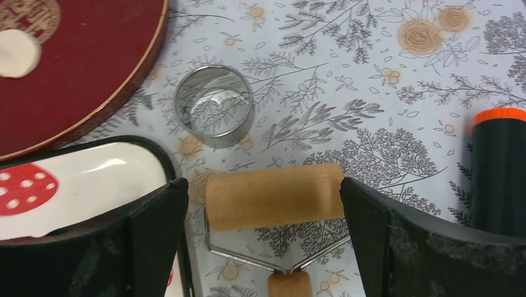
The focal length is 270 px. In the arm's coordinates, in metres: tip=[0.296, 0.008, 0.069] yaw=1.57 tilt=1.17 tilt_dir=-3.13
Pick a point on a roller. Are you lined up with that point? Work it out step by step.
Roller: at (271, 197)
Where the gripper would land if lowered vertically: (265, 191)
Offset right in the picture ~ 0.003 m
Offset up in the picture ~ -0.004 m
Picture right, in the arm's axes = (cos(yaw), sin(yaw)) = (cos(1.57), sin(1.57)) = (0.001, 1.000)
Picture up, in the arm's axes = (-sin(yaw), cos(yaw)) = (-1.000, 0.001)
Move = offset right * picture right + offset up * picture up = 0.003 * (0.001, 1.000) + (-0.004) * (-1.000, 0.001) = (0.004, 0.003) m
Target = tip + move = (0.296, 0.008) + (0.004, 0.003) = (0.300, 0.011) m
Length of the move = sqrt(0.004**2 + 0.003**2) = 0.005 m
Lined up (within 0.02 m)? 0.005 < 0.02, so yes
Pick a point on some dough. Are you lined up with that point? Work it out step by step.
Dough: at (20, 49)
Where the gripper would land if lowered vertically: (265, 191)
Offset right in the picture ~ -0.229 m
Offset up in the picture ~ 0.138 m
Picture right, in the arm's axes = (cos(yaw), sin(yaw)) = (cos(1.57), sin(1.57)) = (0.001, 1.000)
Picture up, in the arm's axes = (-sin(yaw), cos(yaw)) = (-1.000, 0.001)
Move = offset right * picture right + offset up * picture up = -0.229 * (0.001, 1.000) + 0.138 * (-1.000, 0.001) = (-0.138, -0.229) m
Target = tip + move = (0.296, 0.008) + (-0.138, -0.229) = (0.158, -0.221) m
Length of the move = sqrt((-0.138)**2 + (-0.229)**2) = 0.267 m
Lined up (within 0.02 m)? 0.267 >= 0.02, so no
